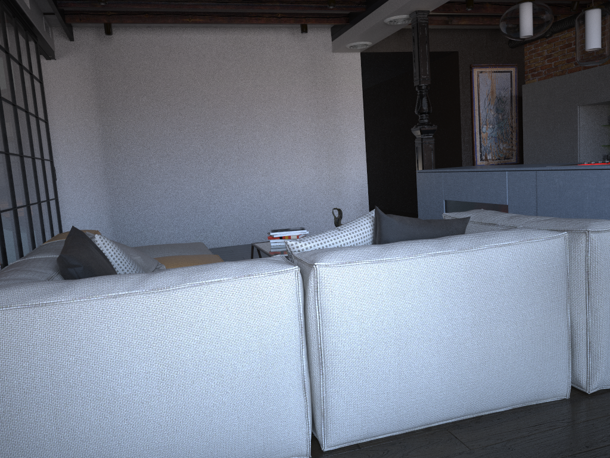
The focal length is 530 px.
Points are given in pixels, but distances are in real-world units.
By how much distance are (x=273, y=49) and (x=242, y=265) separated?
5.60 metres

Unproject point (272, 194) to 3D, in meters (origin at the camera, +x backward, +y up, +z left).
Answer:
(-6.95, 0.50, 0.43)

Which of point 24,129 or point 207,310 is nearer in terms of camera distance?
point 207,310

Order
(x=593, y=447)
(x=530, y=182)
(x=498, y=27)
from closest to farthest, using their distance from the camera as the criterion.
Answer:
(x=593, y=447) < (x=530, y=182) < (x=498, y=27)

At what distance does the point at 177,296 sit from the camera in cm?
159

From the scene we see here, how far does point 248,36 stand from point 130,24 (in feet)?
4.64

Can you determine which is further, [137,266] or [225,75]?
[225,75]

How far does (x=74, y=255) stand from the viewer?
79.1 inches

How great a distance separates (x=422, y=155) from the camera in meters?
5.37

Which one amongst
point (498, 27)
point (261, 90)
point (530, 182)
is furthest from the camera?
point (498, 27)

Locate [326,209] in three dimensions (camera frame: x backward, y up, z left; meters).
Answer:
(-7.19, 0.31, -0.30)

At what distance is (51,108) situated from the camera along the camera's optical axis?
611cm

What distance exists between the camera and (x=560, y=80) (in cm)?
628

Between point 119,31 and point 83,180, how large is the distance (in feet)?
5.93

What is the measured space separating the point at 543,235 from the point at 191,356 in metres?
1.34

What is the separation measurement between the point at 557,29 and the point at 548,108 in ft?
3.81

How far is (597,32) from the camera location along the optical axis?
3.18 meters

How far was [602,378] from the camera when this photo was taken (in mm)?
2051

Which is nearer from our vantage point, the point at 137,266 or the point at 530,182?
the point at 137,266

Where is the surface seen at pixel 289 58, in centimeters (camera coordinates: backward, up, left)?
(-683, 225, 20)

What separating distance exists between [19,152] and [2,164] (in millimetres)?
558

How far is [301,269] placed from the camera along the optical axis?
184cm

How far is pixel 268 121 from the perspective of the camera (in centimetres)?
684
